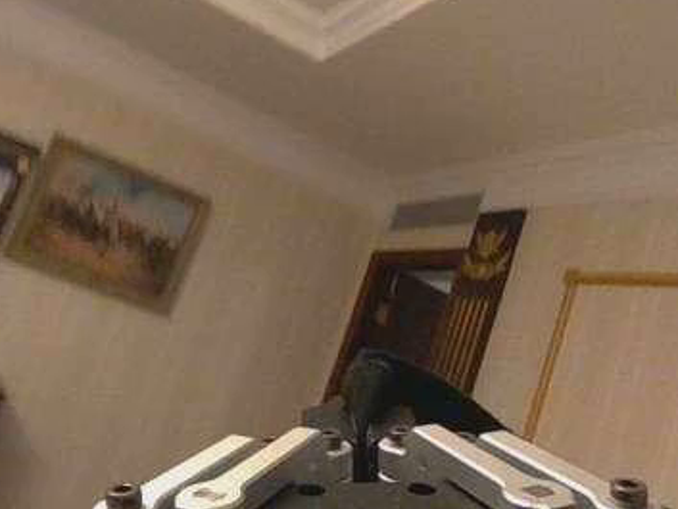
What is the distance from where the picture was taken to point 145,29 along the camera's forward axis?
3126 millimetres

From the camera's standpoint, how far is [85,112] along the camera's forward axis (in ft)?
10.954

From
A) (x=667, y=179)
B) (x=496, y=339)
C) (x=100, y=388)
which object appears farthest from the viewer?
(x=100, y=388)

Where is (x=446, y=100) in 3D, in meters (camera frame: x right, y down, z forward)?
(0.408, -0.588, 2.896)

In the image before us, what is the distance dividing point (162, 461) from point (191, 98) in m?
1.701

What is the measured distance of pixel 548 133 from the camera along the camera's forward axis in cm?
288.9

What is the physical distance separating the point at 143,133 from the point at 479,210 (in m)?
1.569

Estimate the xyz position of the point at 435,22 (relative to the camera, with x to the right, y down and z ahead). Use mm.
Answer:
(297, -725, 2353)

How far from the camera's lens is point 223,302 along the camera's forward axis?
365.9 cm

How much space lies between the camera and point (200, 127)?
359.1 cm

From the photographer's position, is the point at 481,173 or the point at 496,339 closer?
the point at 496,339

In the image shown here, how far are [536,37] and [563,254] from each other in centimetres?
86.6

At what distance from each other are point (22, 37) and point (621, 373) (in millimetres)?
2732

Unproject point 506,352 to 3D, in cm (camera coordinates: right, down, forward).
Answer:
(62.0, 36.4, 285.3)

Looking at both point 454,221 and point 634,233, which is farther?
point 454,221

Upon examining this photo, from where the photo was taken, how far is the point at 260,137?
3.733m

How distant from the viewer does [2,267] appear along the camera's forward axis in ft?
10.450

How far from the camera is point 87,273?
10.980ft

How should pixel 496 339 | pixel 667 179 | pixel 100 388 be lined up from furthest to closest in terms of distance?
1. pixel 100 388
2. pixel 496 339
3. pixel 667 179

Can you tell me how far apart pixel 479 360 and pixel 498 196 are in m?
0.742

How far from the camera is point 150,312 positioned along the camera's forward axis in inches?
137.36

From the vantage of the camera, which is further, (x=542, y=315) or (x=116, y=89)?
(x=116, y=89)

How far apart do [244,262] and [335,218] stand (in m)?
0.549
